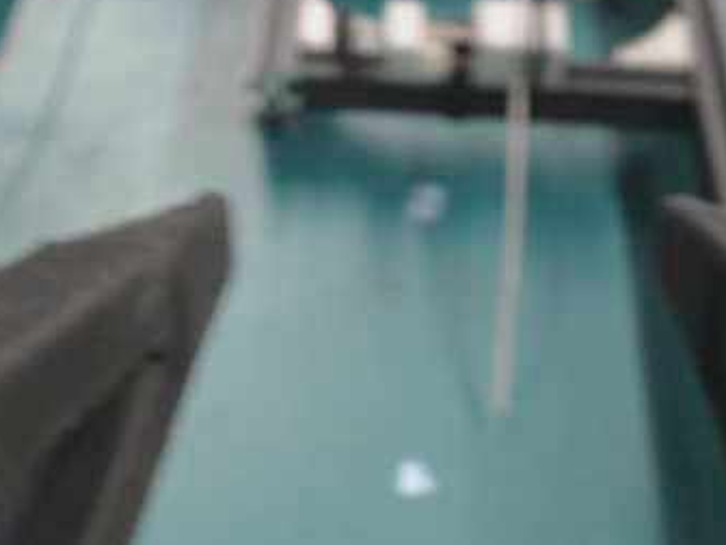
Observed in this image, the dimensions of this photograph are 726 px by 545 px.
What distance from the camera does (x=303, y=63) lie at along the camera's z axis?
1.689 feet

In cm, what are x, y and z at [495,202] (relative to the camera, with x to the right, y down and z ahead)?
(4.9, -2.5, 51.7)

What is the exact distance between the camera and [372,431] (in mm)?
440

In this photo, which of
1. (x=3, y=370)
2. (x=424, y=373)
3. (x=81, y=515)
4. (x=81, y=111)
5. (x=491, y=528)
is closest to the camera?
(x=3, y=370)

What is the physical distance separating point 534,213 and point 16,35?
23.2 cm

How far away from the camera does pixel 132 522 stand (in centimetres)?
14.1

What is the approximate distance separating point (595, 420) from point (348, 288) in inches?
3.82

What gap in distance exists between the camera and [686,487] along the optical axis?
42.6cm

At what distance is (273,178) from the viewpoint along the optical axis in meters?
0.523

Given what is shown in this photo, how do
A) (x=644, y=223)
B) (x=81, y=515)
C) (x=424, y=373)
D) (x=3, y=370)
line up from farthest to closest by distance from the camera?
(x=644, y=223)
(x=424, y=373)
(x=81, y=515)
(x=3, y=370)

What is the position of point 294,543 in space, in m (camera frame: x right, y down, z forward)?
(-0.020, 0.078, 0.412)

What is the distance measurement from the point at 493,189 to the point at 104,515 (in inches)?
15.53

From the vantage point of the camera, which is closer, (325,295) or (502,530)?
(502,530)

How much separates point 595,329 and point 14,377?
0.379 metres

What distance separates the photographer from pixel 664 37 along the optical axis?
53.0 centimetres

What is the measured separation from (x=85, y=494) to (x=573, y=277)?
365 mm

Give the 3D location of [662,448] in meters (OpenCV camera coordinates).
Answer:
(0.093, 0.055, 0.437)

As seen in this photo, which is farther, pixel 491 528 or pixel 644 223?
pixel 644 223

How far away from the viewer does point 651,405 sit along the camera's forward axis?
0.448 meters

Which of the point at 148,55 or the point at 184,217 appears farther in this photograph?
the point at 148,55

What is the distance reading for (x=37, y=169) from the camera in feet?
1.720

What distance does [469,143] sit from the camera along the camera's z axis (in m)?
0.539

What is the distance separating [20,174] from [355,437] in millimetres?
174
